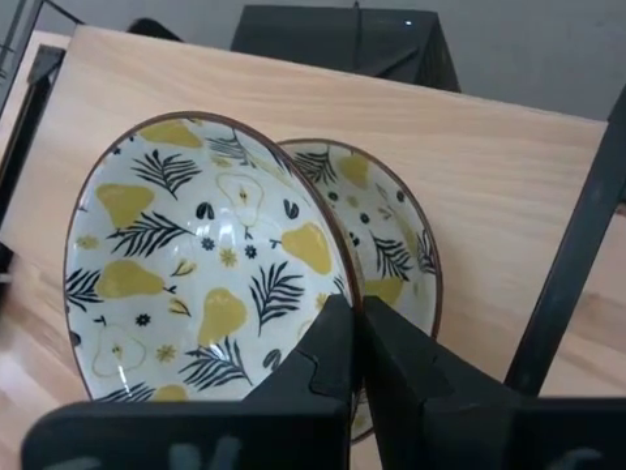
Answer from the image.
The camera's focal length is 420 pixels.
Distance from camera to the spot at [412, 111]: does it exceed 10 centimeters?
Yep.

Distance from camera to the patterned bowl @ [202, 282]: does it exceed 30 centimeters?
Nope.

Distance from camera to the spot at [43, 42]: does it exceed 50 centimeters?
Yep.

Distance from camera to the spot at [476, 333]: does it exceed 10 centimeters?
Yep.

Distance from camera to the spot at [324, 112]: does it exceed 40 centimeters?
Nope.

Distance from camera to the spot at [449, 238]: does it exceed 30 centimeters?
Nope.

